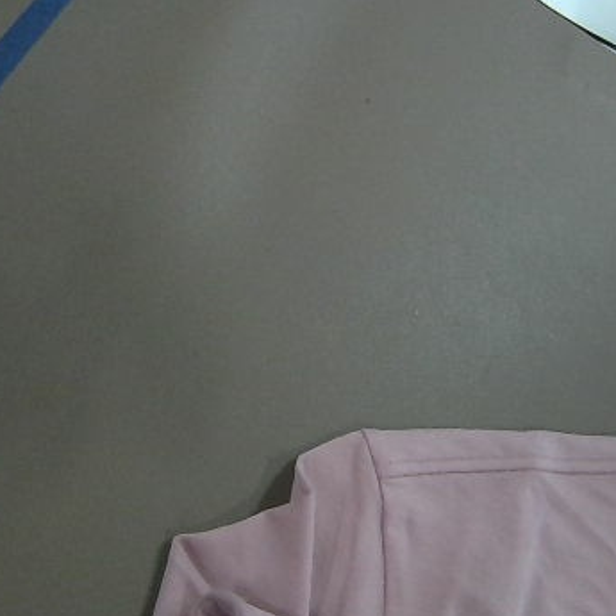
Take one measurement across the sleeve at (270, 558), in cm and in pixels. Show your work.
Actual size ≈ 6.9 cm
Edge pixels: (168, 561), (382, 556)
Apparent size = sqrt((382 - 168)^2 + (561 - 556)^2) = 214 px
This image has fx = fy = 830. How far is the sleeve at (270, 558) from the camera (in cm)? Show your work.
Depth = focal length * actual size / apparent size = 830 * 6.9 / 214 = 26.8 cm
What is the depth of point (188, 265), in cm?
28.2
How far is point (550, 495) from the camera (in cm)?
30.1
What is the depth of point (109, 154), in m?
0.287
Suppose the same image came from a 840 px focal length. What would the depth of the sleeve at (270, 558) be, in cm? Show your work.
Depth = focal length * actual size / apparent size = 840 * 6.9 / 214 = 27.1 cm
